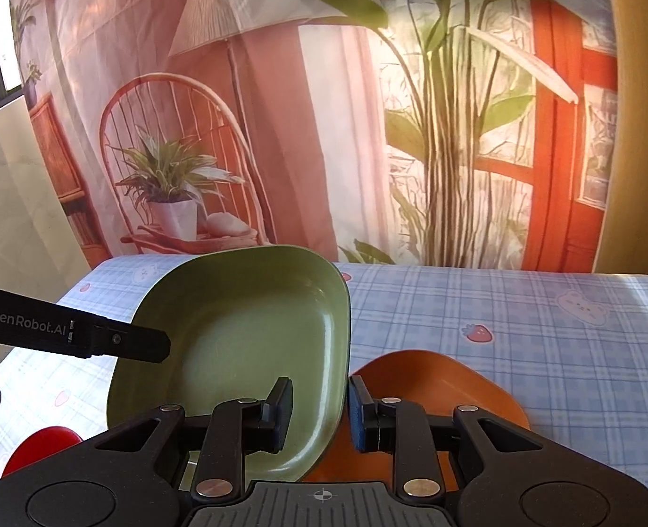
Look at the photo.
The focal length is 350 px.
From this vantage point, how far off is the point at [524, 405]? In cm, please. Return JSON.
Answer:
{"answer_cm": 23.6}
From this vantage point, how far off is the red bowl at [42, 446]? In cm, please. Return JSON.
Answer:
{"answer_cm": 20.6}
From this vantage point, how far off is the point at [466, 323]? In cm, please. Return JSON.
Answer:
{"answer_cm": 32.9}
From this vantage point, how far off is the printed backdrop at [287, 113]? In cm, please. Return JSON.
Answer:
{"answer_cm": 46.2}
